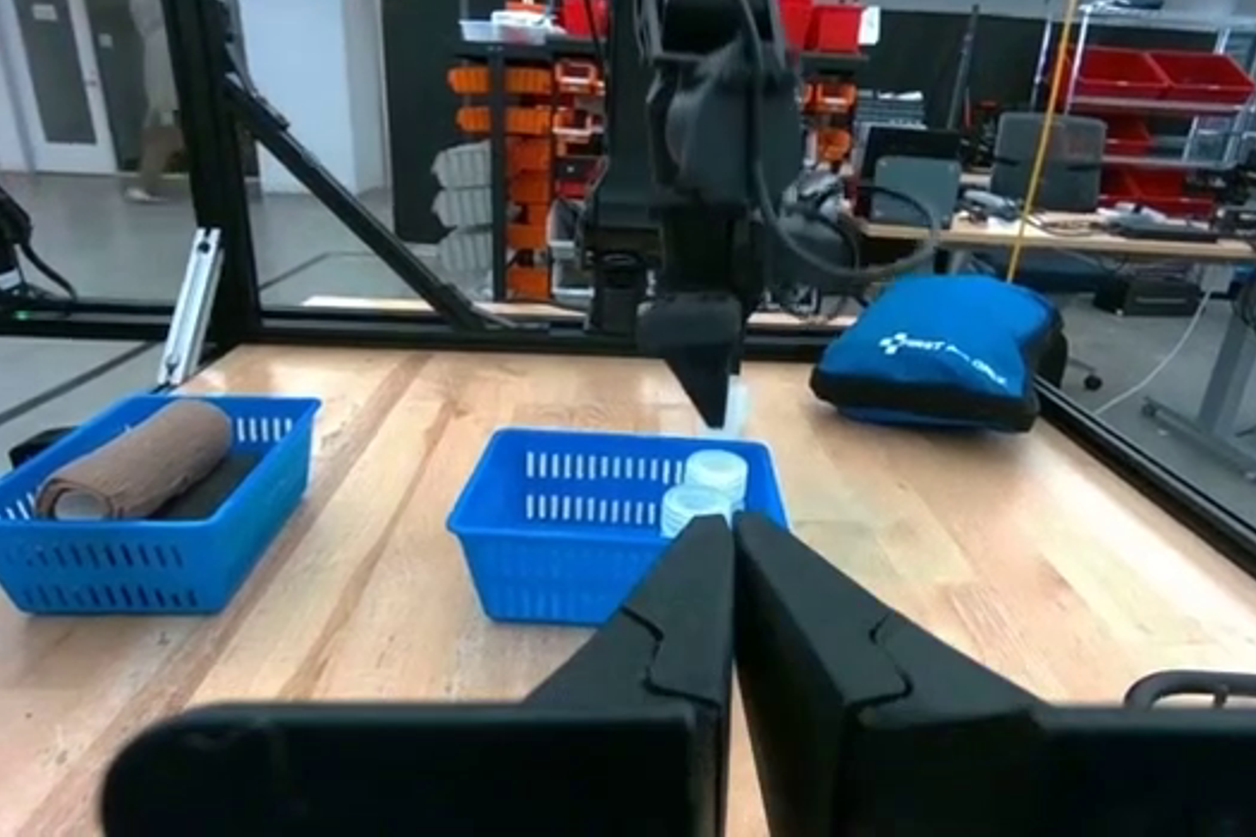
Suppose someone pokes the brown woven roll so it slides right in the picture; does it go away from the centre or toward the centre of the frame? -> toward the centre
Nudge the blue pouch a little leftward in the picture: are the brown woven roll and the blue pouch then closer together or further apart? -> closer together
Which side of the image is free of the blue pouch, right or left? -> left
If I tell someone to run a cable straight from the camera to one object, which needs more cable, the brown woven roll or the blue pouch? -> the blue pouch
